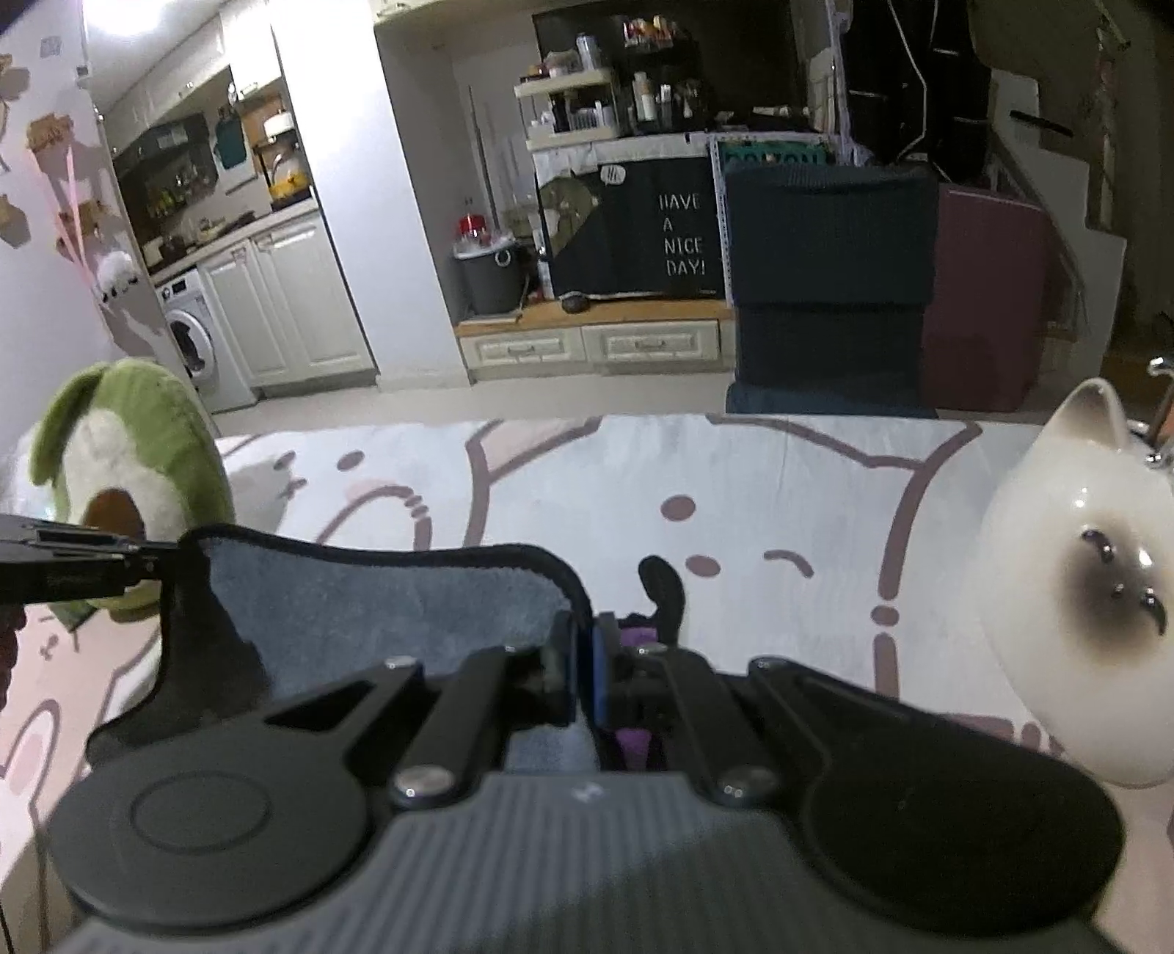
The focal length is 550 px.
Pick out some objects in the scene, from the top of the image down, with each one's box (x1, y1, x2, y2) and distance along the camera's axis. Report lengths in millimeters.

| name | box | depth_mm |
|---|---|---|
| black letter board | [540, 157, 725, 298] | 1663 |
| dark gray chair | [726, 164, 938, 417] | 793 |
| gray trash bin | [453, 236, 525, 316] | 1885 |
| white washing machine | [157, 270, 258, 412] | 2303 |

